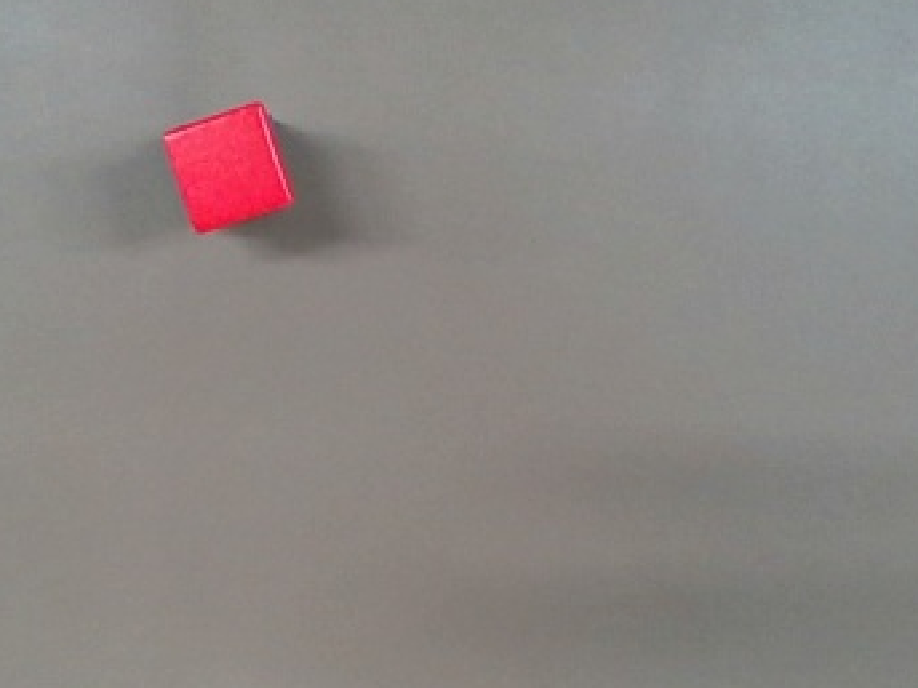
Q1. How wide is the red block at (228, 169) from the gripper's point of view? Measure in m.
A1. 0.050 metres.

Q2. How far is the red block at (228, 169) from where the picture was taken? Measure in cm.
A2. 48.8 centimetres.

